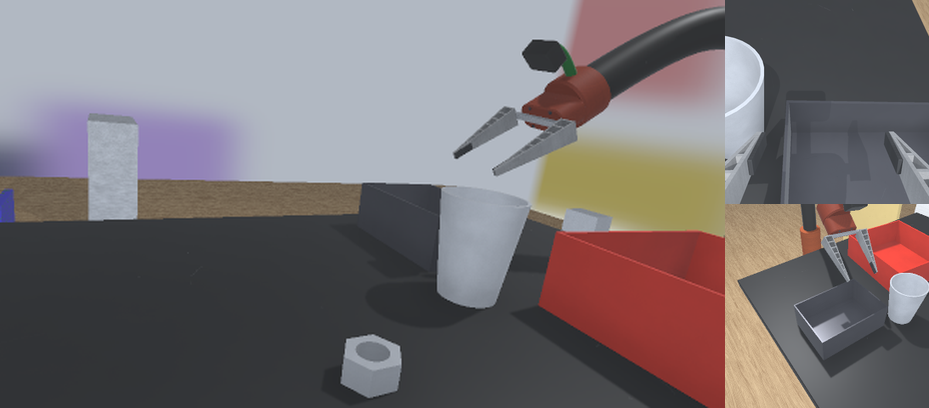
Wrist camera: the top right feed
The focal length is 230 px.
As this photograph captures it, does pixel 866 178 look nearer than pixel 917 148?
Yes

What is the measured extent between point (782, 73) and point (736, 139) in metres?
0.145

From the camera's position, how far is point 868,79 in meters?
0.344

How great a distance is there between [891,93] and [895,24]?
163 mm

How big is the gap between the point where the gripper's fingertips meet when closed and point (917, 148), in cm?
18.7

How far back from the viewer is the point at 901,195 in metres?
0.251

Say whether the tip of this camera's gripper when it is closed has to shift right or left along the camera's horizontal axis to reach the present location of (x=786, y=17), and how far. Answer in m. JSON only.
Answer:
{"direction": "left", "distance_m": 0.070}

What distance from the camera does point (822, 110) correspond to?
23.9 centimetres

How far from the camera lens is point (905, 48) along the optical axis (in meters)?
0.391

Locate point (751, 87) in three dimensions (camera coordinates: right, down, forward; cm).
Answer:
(-8.1, -1.5, 24.6)

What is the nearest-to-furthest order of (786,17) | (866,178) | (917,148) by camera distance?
(866,178), (917,148), (786,17)

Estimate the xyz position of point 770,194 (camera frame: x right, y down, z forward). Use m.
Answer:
(-0.059, 0.098, 0.242)

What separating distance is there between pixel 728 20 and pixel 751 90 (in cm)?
19.9

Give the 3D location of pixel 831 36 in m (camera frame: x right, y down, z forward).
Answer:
(0.008, -0.111, 0.387)

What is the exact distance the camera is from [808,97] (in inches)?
12.36

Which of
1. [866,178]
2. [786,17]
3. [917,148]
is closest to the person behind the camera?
[866,178]

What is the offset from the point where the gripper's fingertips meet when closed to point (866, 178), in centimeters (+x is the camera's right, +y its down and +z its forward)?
(4.6, 6.4, 11.6)

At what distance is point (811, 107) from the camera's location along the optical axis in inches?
9.19

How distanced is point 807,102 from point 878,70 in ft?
0.566

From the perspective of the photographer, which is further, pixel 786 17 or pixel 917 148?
pixel 786 17

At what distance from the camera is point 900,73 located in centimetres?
35.7

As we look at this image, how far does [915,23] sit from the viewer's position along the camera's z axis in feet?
1.419

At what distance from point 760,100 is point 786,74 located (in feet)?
0.461

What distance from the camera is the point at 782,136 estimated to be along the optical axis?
27.9 cm
